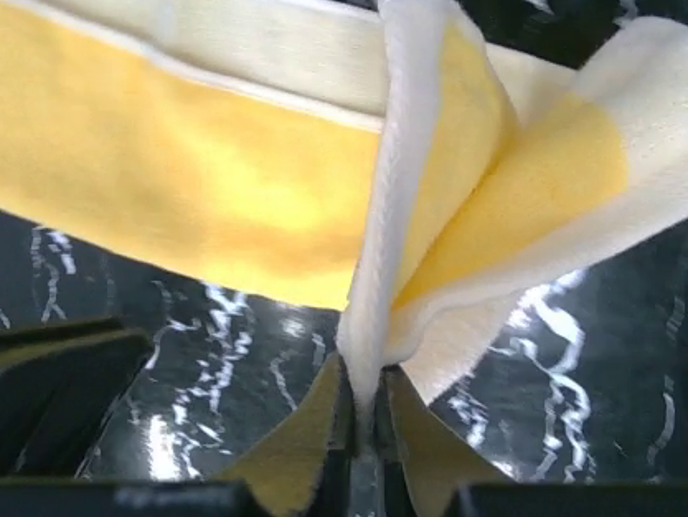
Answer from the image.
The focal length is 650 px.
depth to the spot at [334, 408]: 111 mm
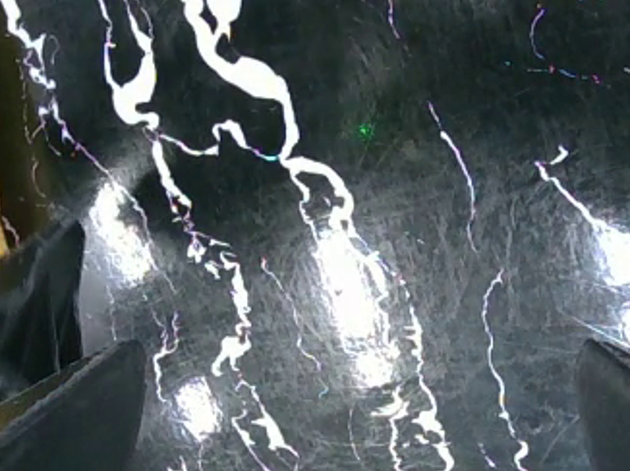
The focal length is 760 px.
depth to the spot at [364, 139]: 252 mm
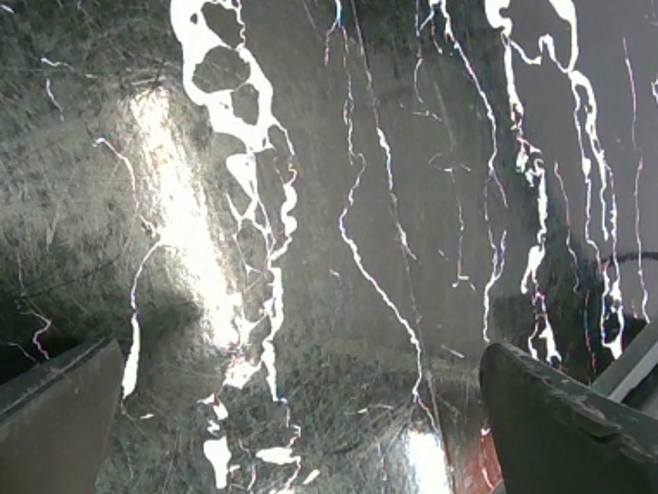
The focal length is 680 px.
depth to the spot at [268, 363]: 184 mm
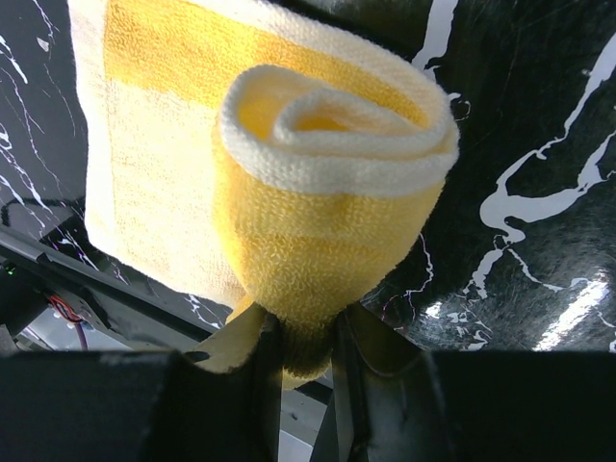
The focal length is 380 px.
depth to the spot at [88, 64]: 131 mm
